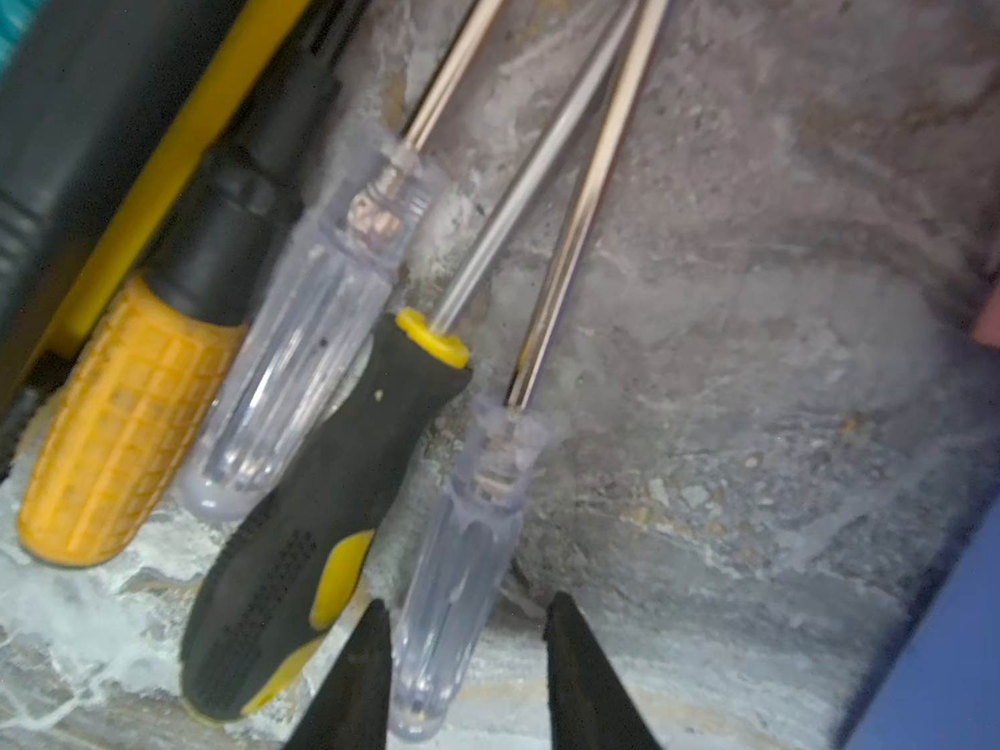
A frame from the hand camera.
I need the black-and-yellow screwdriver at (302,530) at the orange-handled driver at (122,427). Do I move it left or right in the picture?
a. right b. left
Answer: b
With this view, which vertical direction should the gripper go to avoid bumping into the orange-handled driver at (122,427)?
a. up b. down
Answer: b
